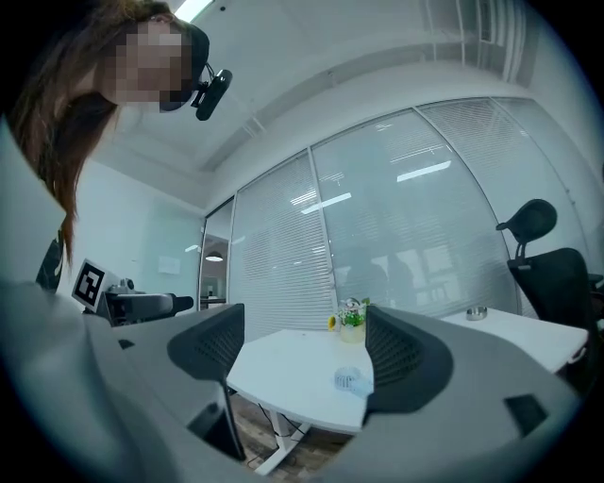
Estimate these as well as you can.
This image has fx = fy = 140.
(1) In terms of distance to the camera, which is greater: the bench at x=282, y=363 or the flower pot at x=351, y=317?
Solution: the flower pot
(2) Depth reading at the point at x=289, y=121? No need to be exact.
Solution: 63 in
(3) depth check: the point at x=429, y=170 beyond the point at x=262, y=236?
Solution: no
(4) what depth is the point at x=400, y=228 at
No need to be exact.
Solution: 29 in
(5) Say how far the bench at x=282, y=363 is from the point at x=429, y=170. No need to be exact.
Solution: 51 in
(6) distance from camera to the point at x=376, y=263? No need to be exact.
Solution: 30 in
